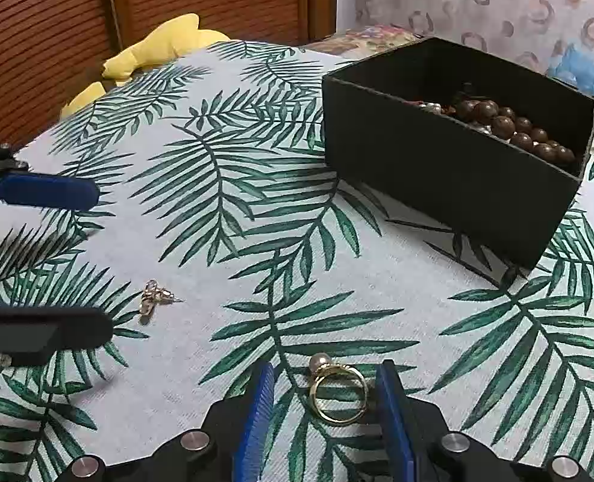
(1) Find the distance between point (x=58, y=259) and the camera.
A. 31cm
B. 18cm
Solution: B.
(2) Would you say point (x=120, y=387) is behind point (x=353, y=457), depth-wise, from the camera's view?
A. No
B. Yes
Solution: B.
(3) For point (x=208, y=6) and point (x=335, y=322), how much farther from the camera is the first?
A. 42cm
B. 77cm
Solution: B.
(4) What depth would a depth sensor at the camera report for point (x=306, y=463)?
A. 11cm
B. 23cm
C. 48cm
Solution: A.
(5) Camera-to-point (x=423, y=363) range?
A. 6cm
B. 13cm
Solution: B.
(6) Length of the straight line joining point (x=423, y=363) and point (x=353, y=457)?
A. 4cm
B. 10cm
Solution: A.
